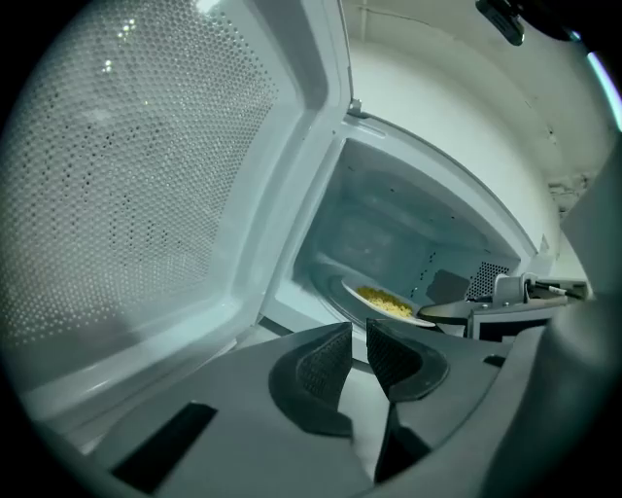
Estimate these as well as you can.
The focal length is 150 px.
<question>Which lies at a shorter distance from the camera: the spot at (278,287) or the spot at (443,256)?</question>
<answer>The spot at (278,287)</answer>
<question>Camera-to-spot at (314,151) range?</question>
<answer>3.8in</answer>
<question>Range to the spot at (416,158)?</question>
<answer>4.4in</answer>
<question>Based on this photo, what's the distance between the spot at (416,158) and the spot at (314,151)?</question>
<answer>4.0in</answer>
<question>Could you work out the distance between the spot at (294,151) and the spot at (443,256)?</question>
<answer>15.6in</answer>
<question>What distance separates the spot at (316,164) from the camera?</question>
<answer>4.2in</answer>
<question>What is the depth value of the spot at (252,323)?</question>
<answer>5.3in</answer>
